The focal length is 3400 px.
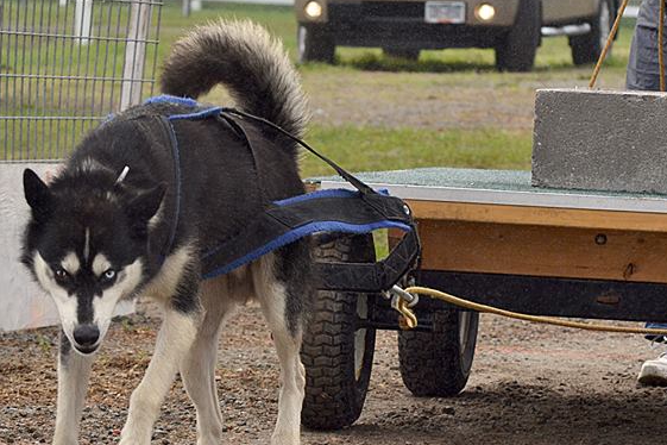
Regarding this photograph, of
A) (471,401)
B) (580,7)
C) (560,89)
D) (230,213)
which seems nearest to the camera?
(230,213)

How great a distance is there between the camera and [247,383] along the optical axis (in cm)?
1327

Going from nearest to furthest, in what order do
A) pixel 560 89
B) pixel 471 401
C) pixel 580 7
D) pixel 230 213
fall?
pixel 230 213
pixel 560 89
pixel 471 401
pixel 580 7

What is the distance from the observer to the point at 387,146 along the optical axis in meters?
26.5

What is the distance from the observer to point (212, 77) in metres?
10.5

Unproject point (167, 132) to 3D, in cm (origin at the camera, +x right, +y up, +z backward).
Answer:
(-45, 24, -918)

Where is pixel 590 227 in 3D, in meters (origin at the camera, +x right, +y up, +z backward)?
(0.77, -0.02, -10.29)

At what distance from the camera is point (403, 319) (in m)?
10.6

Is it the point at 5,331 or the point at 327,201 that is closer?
the point at 327,201

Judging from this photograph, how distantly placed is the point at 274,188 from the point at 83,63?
19.9ft

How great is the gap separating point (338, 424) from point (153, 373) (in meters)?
2.79

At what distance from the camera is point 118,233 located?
840cm

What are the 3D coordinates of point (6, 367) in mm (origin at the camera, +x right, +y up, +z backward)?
(-1314, -580, -13639)

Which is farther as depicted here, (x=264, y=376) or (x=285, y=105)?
(x=264, y=376)

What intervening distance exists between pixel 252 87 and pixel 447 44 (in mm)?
25765

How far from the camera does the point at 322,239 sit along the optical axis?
34.9 ft

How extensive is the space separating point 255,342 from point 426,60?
27.9 metres

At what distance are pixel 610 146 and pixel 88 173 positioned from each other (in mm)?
2566

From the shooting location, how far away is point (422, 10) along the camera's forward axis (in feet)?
116

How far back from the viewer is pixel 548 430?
1188 centimetres

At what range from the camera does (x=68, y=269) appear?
8.37 metres

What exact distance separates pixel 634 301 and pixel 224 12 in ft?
139

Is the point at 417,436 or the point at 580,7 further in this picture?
the point at 580,7
